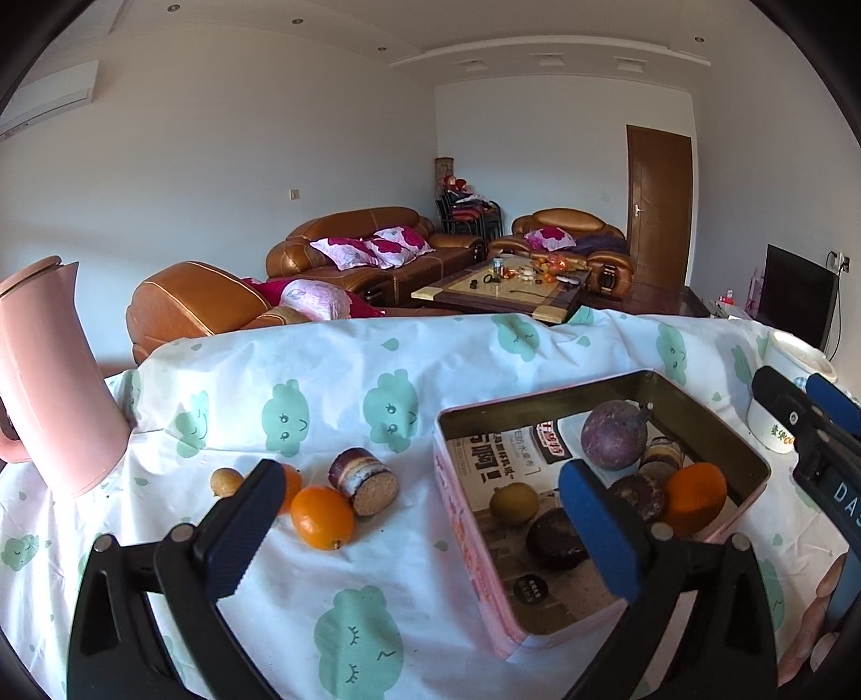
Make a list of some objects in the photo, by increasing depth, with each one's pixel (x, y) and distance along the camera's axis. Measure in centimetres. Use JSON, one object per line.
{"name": "orange fruit", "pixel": [322, 517], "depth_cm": 16.0}
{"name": "orange fruit", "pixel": [294, 485], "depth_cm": 19.1}
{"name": "brown leather sofa", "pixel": [186, 299], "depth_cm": 91.9}
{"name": "pink floral pillow", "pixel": [317, 300], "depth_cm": 124.1}
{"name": "wooden coffee table", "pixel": [466, 291], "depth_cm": 168.3}
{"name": "brown leather sofa", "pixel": [294, 257], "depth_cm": 223.4}
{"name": "pink floral pillow", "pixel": [346, 253], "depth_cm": 223.7}
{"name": "pink floral pillow", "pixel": [390, 254], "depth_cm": 255.0}
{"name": "brown leather sofa", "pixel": [611, 275], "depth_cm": 276.0}
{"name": "pink floral pillow", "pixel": [406, 237], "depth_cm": 292.7}
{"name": "pink floral pillow", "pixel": [551, 239], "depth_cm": 310.5}

